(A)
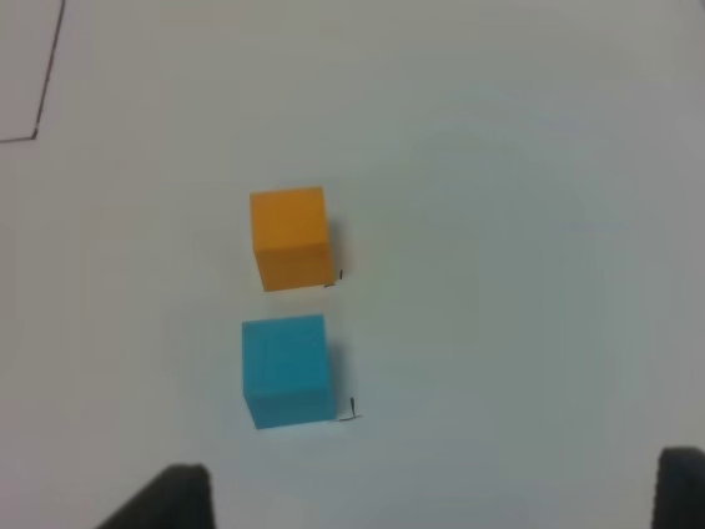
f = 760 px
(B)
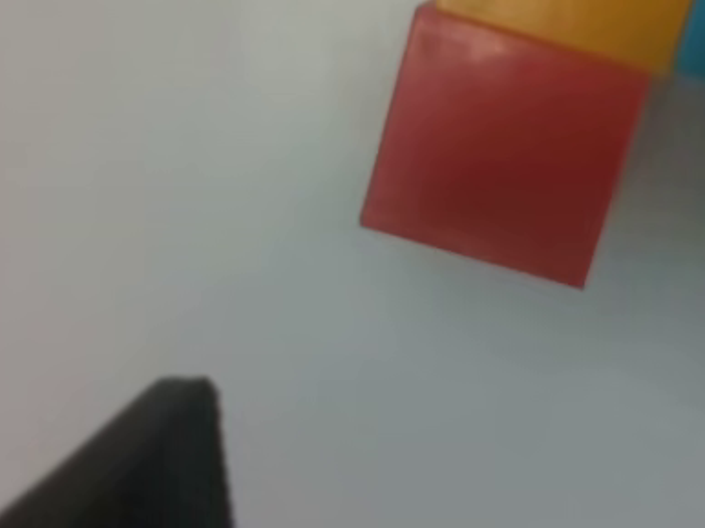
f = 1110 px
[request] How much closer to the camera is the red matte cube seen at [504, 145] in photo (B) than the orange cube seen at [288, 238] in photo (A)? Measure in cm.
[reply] 21.6 cm.
